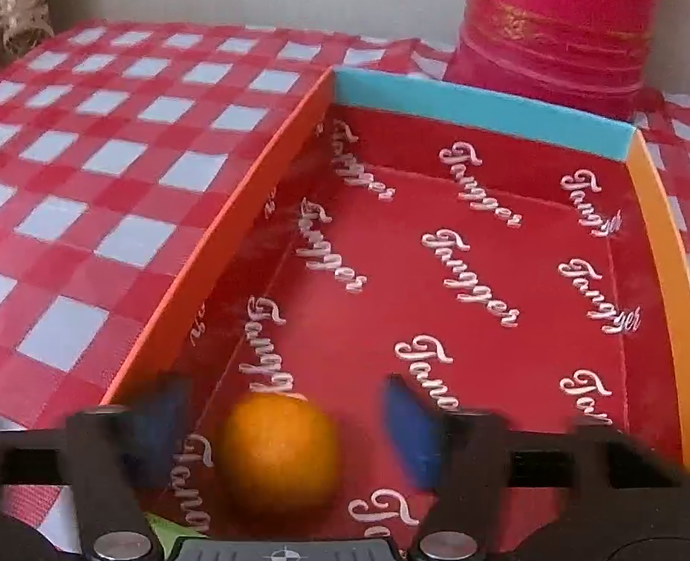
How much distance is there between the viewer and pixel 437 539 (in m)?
0.07

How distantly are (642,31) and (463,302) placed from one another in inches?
9.71

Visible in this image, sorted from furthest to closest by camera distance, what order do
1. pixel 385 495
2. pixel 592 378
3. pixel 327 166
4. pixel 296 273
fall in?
pixel 327 166
pixel 296 273
pixel 592 378
pixel 385 495

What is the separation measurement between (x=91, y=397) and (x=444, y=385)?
0.440 feet

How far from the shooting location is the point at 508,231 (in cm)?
27.2

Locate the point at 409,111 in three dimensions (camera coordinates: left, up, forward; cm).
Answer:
(-3.5, 8.7, 27.9)

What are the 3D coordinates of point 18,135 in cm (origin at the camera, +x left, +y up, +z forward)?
(22.3, 9.9, 32.5)

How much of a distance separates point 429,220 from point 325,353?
98mm

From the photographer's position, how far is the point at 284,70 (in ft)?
1.31

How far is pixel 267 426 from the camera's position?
0.15 meters

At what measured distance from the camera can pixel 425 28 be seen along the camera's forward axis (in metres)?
0.47

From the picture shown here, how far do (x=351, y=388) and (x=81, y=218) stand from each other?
17.0 centimetres

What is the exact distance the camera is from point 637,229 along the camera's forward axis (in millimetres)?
232

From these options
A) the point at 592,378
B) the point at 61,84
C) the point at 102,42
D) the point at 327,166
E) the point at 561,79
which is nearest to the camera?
the point at 592,378

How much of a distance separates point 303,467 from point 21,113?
1.147 feet

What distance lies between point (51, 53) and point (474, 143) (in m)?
0.40

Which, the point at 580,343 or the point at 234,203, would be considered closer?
the point at 234,203

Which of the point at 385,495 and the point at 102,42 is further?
the point at 102,42

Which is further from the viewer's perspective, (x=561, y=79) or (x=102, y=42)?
(x=102, y=42)

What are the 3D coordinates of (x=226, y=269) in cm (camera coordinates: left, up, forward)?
(4.2, 0.4, 19.3)

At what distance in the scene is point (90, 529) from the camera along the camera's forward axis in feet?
0.20

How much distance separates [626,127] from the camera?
247mm

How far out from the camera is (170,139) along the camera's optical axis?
0.32m
